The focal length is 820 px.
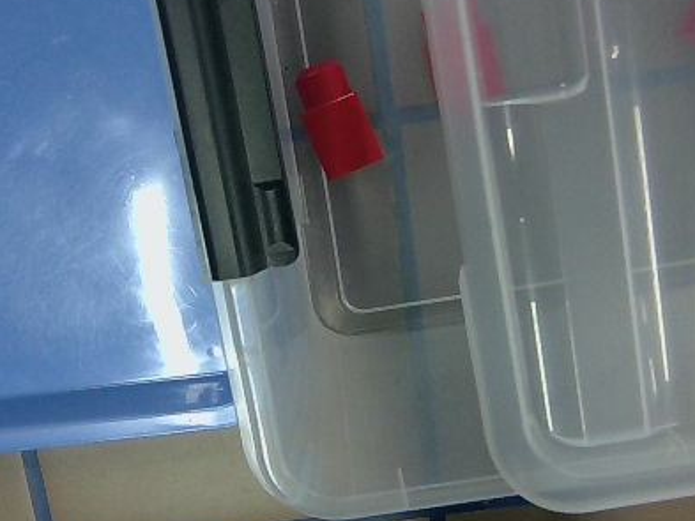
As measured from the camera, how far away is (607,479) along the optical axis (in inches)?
11.94

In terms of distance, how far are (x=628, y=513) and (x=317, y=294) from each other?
236 mm

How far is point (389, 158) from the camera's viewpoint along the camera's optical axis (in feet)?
1.501

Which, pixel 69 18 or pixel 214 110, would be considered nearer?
pixel 214 110

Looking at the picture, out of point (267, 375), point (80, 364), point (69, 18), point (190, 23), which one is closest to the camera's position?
point (190, 23)

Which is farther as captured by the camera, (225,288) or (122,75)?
(122,75)

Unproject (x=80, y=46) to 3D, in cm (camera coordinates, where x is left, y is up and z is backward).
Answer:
(14.4, 11.6, -44.2)

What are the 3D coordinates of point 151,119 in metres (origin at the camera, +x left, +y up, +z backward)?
(0.108, 0.078, -0.450)

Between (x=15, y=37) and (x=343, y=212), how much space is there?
202mm

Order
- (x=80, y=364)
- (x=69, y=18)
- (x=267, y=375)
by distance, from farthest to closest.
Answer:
1. (x=80, y=364)
2. (x=69, y=18)
3. (x=267, y=375)

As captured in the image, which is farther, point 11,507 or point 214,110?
point 11,507

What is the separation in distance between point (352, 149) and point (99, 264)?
0.530 feet

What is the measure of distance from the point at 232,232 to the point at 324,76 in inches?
6.15

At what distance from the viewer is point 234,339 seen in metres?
0.297

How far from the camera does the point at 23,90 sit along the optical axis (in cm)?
44.4

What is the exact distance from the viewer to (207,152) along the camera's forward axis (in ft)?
0.926

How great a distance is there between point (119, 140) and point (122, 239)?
2.18 inches

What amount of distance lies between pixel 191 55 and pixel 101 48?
0.190m

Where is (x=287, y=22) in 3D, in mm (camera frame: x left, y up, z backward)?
(32, 128, -443)

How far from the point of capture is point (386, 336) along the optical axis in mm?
475

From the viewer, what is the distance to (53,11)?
1.437 feet

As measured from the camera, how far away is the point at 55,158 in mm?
452

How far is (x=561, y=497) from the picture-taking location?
304 mm
